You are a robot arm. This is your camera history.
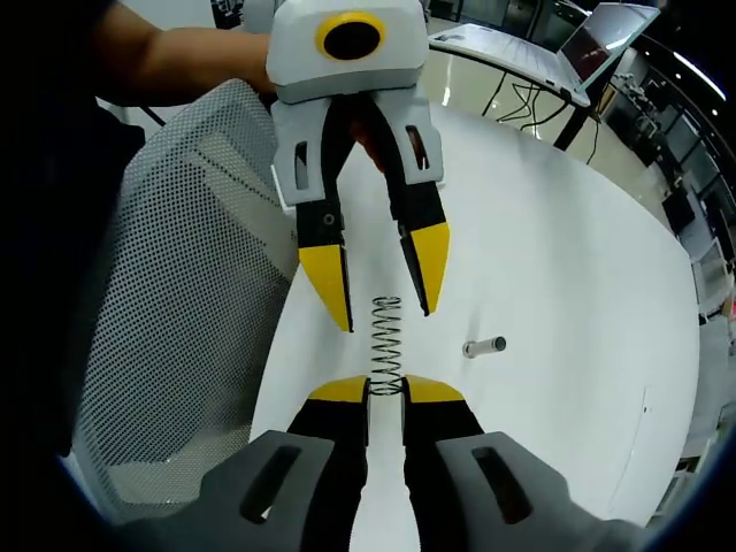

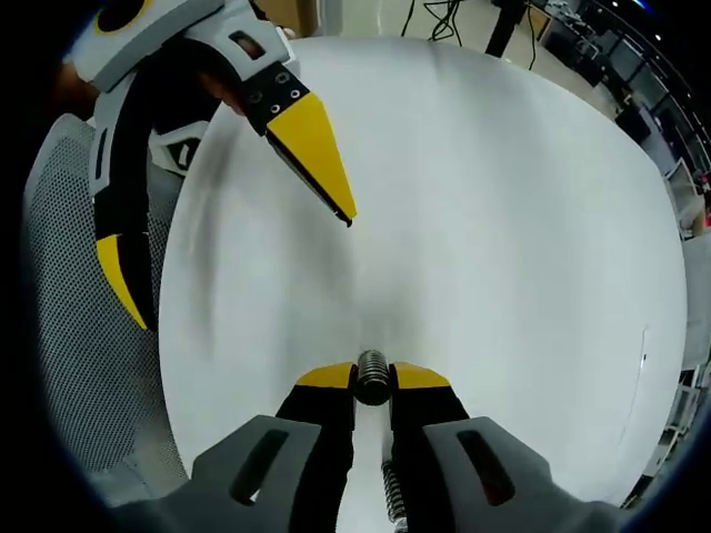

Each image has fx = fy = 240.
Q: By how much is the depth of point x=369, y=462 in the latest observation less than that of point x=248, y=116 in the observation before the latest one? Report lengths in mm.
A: 43 millimetres
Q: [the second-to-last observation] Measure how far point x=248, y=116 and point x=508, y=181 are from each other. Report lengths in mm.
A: roughly 330 millimetres
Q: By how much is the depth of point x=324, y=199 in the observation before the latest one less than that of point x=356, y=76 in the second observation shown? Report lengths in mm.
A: 83 millimetres
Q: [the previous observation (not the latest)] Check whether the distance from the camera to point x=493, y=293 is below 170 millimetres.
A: no
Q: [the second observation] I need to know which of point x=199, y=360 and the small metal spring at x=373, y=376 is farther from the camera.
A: point x=199, y=360
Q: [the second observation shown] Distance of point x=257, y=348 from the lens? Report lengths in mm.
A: roughly 134 millimetres
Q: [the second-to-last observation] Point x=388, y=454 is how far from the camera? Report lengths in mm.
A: roughly 171 millimetres
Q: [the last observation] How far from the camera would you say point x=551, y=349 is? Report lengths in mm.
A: roughly 133 millimetres
